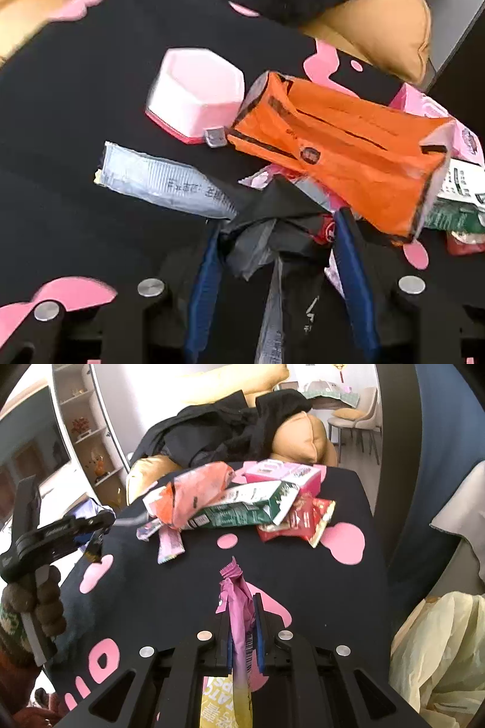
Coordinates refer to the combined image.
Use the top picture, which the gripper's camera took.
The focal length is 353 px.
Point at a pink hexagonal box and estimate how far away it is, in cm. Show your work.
Position in the image: (198, 91)
Endpoints: (156, 79), (238, 113)
Size in the image = sqrt((238 - 156)^2 + (113 - 79)^2) = 89 px
Actual size: about 5.9 cm
Depth = focal length * actual size / size in the image = 353 * 5.9 / 89 = 23.4 cm
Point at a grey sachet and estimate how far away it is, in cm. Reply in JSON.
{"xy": [161, 181], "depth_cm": 11.7}
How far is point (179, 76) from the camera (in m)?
0.220
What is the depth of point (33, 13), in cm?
33.2
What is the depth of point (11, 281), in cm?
11.7
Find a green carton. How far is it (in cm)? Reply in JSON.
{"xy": [465, 201], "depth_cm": 24.5}
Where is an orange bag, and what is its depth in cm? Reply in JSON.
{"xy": [339, 149], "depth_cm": 20.0}
